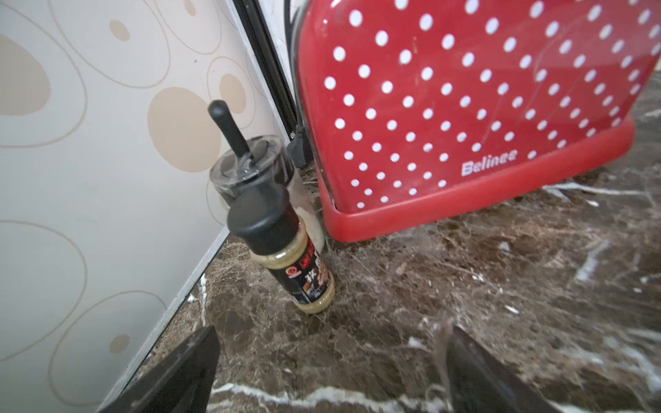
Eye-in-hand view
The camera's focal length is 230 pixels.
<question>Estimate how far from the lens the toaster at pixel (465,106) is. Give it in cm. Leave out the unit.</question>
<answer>15.2</answer>
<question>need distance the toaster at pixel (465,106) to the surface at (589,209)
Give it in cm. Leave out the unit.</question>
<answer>14.4</answer>
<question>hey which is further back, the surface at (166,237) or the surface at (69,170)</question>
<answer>surface at (166,237)</answer>
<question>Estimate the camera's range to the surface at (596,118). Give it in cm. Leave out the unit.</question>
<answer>17.3</answer>
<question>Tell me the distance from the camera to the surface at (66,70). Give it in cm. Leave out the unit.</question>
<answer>21.3</answer>
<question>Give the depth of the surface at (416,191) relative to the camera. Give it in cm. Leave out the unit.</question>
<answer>19.2</answer>
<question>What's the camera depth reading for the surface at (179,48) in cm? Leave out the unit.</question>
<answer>30.7</answer>
